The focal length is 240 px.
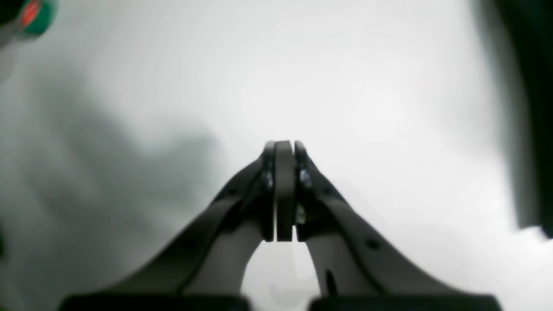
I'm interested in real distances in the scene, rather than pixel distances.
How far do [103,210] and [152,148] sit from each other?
9.3cm

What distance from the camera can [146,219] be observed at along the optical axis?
23.7 centimetres

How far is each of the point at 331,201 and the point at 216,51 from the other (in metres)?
0.196

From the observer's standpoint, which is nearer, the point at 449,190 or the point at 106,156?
the point at 449,190

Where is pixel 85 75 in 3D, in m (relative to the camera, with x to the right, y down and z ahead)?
(-0.219, -0.093, 0.260)

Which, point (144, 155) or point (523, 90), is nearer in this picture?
point (523, 90)

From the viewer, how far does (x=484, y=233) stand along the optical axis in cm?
16.5

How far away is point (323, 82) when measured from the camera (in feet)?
0.632

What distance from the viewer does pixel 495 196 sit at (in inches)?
6.37

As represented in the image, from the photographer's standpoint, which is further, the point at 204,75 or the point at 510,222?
the point at 204,75

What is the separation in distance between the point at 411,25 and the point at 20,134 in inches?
17.30

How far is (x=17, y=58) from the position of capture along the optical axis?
286 mm

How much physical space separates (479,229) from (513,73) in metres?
0.111

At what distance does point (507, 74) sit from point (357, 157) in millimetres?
115

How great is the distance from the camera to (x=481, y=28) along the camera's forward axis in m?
0.164

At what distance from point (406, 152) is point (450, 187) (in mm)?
39

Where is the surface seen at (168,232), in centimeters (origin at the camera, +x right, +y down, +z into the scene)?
(-11.0, 7.3, 22.9)

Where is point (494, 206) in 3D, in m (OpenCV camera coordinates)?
(0.149, 0.034, 0.162)

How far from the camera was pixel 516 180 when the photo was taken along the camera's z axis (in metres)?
0.158

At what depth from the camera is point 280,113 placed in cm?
20.2

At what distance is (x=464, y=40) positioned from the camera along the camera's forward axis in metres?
0.166
